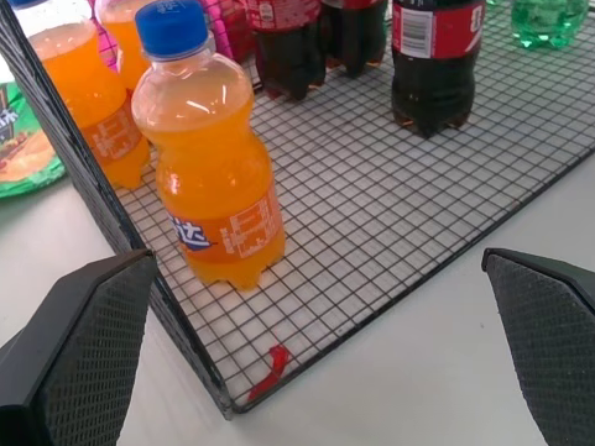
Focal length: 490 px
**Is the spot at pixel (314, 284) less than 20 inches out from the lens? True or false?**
True

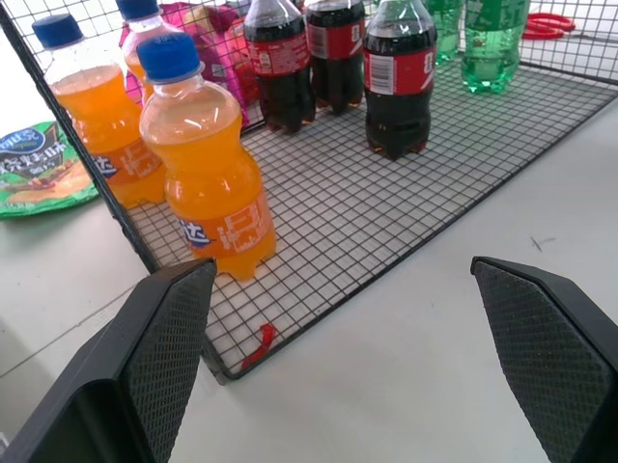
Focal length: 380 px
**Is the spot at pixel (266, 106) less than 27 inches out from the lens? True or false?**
True

